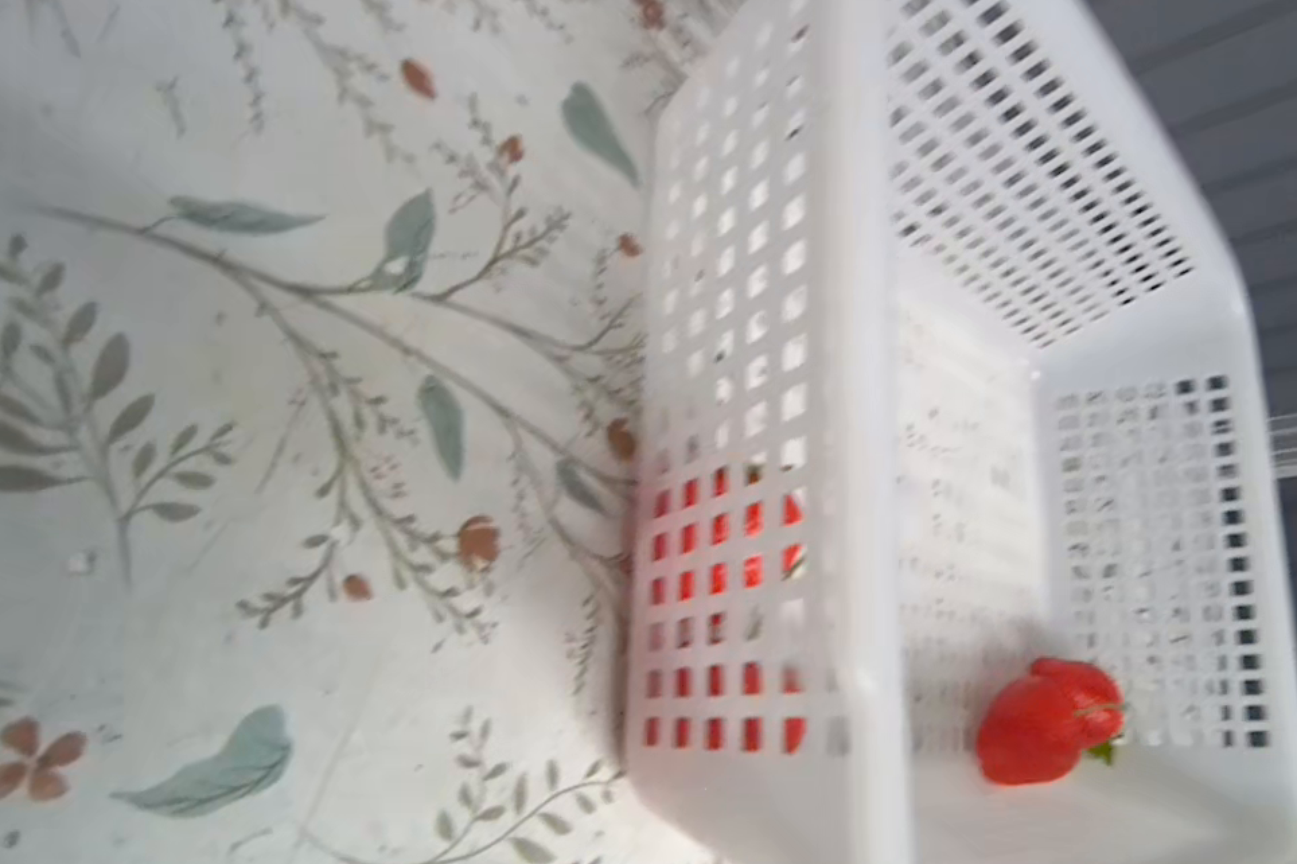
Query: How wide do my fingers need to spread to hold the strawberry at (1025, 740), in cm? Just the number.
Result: 3.9
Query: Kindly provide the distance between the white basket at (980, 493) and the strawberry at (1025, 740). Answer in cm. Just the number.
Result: 10.6
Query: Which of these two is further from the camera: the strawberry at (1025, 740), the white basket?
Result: white basket
